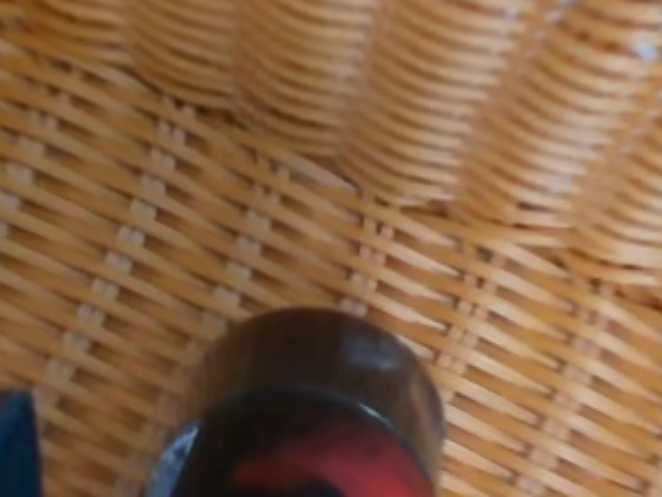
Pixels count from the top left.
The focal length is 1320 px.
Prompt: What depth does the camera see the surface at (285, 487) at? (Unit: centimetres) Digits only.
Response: 20.4

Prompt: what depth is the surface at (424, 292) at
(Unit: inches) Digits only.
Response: 10.6

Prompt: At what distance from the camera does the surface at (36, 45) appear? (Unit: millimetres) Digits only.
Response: 273

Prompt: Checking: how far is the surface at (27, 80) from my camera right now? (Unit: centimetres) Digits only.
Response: 27.3

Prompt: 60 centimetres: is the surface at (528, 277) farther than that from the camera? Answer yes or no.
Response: No

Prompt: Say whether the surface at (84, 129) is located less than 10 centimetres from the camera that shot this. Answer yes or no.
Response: No

